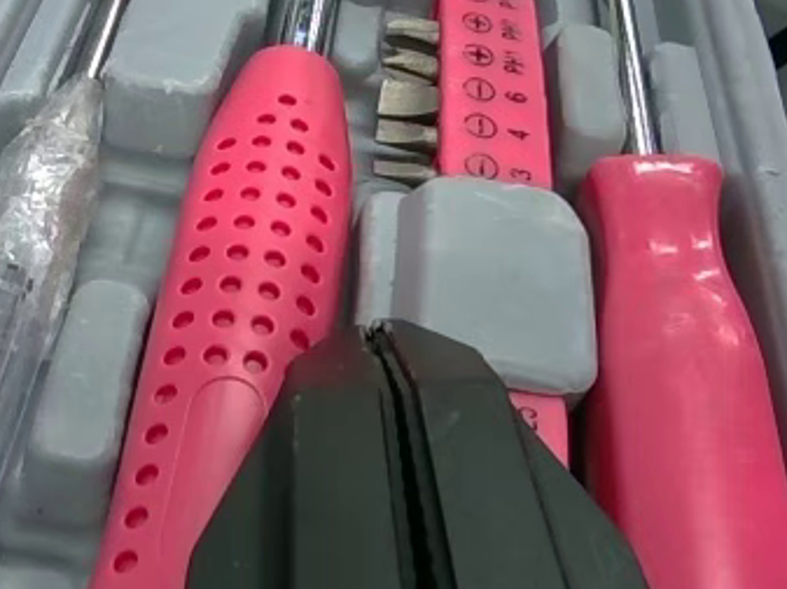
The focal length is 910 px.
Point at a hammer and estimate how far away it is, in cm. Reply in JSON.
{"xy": [251, 286], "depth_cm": 10.3}
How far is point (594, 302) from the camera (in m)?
0.12
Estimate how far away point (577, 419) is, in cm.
11.1
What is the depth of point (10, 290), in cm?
10.0
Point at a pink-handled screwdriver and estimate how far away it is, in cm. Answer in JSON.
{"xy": [687, 475], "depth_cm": 9.8}
